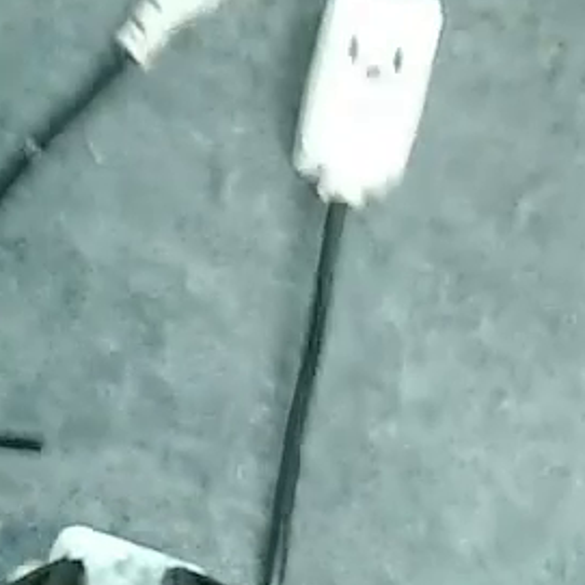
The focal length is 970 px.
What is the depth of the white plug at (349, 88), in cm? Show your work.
True size ≈ 2.9 cm
Edge pixels: (310, 79), (421, 105)
Apparent size = √((421 - 310)² + (105 - 79)²) = 114 px
Distance = focal length × true size / apparent size = 970 × 2.9 / 114 = 24.7 cm
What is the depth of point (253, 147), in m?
0.27
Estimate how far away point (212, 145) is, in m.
0.27
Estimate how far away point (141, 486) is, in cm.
26.3
